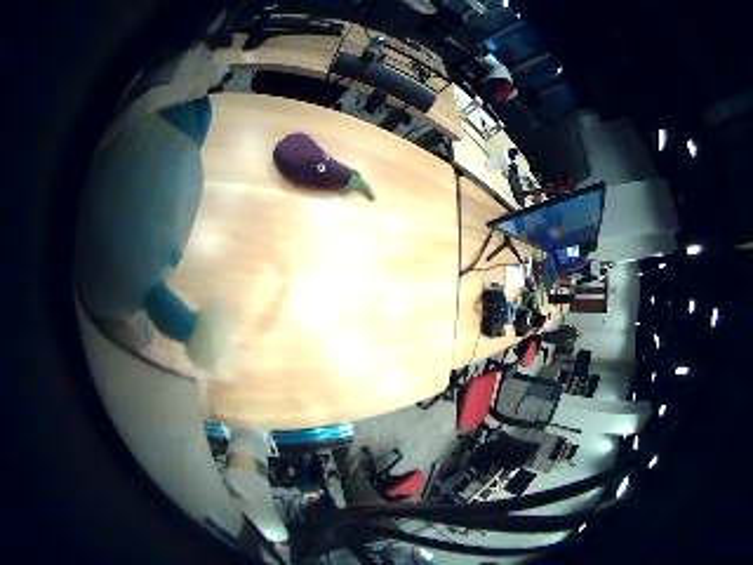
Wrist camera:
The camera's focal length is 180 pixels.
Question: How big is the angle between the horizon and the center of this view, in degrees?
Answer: 64 degrees

